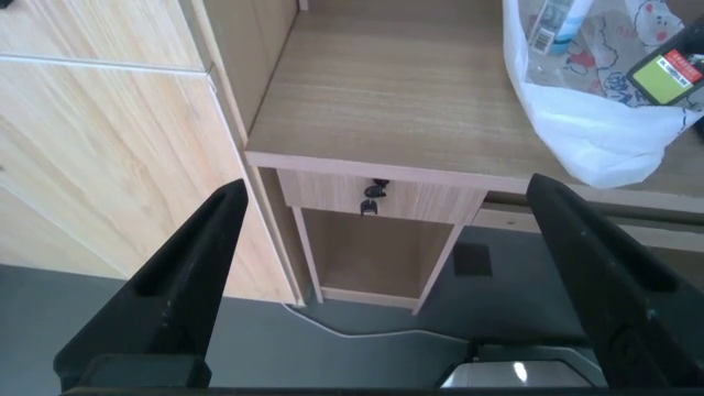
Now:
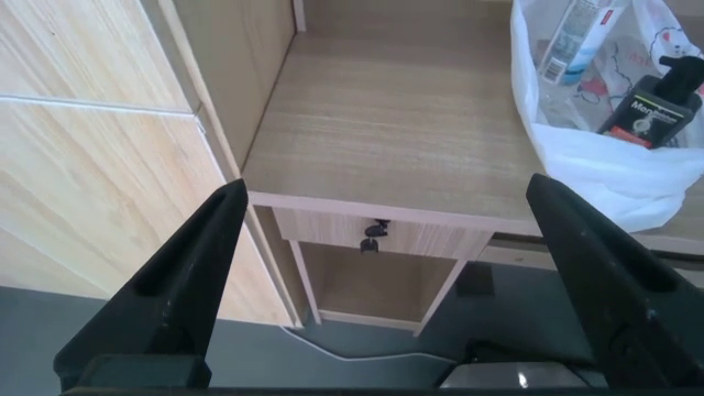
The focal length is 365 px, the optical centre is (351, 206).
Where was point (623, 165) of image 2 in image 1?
[604, 121]
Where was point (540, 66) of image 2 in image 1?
[530, 38]
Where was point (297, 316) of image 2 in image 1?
[300, 293]
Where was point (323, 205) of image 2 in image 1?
[326, 164]
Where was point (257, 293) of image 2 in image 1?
[262, 266]
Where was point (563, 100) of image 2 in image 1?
[553, 71]
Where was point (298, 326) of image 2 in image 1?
[301, 304]
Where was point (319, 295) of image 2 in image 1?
[321, 271]
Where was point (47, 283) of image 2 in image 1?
[58, 261]
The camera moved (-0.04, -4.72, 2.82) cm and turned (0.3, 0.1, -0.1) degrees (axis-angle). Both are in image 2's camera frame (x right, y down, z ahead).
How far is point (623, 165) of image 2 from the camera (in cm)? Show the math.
In image 1: (604, 121)
Lens distortion: small
Corrected for the turn = (604, 121) rotated by (-0.3, -0.1, 0.1) degrees = (603, 124)
Shift in y = 124 − 165 = -41 px
Pixels from centre = 124 − 206 = -82 px
Depth = (focal length × move down − pixels from centre × move ahead) ÷ shift = (365 × (-4.72) − (-82) × 2.82) ÷ (-41) = (-1722.8 − (-231.24)) ÷ (-41) = -1491.56 ÷ (-41) = 36.4 cm
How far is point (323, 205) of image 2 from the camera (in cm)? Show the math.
In image 1: (326, 164)
Lens distortion: small
Corrected for the turn = (326, 164) rotated by (-0.3, -0.1, 0.1) degrees = (325, 166)
Shift in y = 166 − 205 = -39 px
Pixels from centre = 166 − 206 = -40 px
Depth = (focal length × move down − pixels from centre × move ahead) ÷ shift = (365 × (-4.72) − (-40) × 2.82) ÷ (-39) = (-1722.8 − (-112.8)) ÷ (-39) = -1610 ÷ (-39) = 41.3 cm
